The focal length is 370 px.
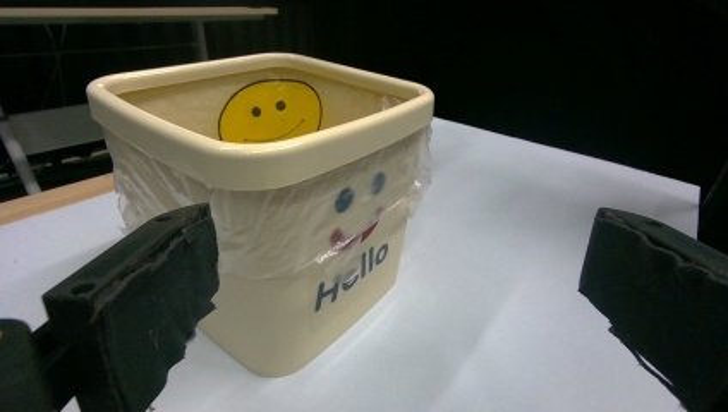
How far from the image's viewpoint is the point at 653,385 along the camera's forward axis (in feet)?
0.739

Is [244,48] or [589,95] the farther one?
[244,48]

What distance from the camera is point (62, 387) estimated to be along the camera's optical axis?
54mm

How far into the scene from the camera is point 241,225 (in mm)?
163

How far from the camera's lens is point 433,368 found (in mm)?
231

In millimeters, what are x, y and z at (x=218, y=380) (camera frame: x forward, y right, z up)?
(219, -86, -103)

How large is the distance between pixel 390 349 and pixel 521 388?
0.081 metres

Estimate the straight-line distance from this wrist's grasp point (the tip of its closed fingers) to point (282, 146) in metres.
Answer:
0.061

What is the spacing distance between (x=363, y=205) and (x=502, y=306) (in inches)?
5.84

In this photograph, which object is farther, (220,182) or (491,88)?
(491,88)

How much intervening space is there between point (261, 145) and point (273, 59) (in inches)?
7.16

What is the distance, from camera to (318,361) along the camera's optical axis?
0.233 m

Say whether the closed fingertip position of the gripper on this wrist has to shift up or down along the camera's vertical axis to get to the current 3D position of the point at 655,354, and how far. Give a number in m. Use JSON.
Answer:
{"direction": "down", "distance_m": 0.021}

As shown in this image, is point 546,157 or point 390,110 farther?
point 546,157

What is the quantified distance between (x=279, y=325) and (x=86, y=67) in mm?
1356

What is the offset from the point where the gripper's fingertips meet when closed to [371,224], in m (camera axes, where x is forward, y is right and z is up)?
(0.107, -0.005, -0.003)

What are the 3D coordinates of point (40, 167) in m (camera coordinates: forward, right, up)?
(1.163, -1.019, 0.123)

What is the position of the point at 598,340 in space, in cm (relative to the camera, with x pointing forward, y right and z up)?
(25.4, 16.1, -9.2)

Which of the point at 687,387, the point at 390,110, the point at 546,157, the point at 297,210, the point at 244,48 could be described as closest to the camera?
the point at 687,387

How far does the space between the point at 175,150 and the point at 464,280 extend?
0.234 meters

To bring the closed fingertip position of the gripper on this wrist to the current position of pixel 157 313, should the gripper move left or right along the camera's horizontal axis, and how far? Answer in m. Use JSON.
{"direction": "left", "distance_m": 0.046}

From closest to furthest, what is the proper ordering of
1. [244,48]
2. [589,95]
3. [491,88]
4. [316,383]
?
1. [316,383]
2. [589,95]
3. [491,88]
4. [244,48]

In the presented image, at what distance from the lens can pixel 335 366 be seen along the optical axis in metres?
0.230

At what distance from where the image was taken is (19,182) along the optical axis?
3.582ft

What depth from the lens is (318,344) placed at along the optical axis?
0.229 meters

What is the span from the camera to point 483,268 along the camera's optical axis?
1.039ft

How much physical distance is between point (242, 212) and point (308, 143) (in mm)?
41
